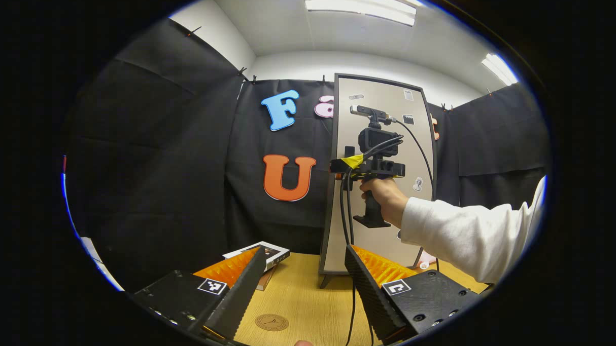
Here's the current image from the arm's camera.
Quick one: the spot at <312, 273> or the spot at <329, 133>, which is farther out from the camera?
spot at <329, 133>
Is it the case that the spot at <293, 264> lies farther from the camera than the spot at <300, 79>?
Nope.
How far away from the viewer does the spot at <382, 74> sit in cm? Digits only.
105.1
